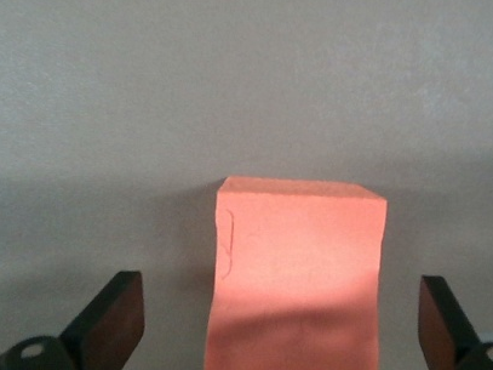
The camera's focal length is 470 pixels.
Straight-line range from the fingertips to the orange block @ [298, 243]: 3cm.
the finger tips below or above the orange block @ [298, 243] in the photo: Below.
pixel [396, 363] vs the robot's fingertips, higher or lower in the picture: Lower.
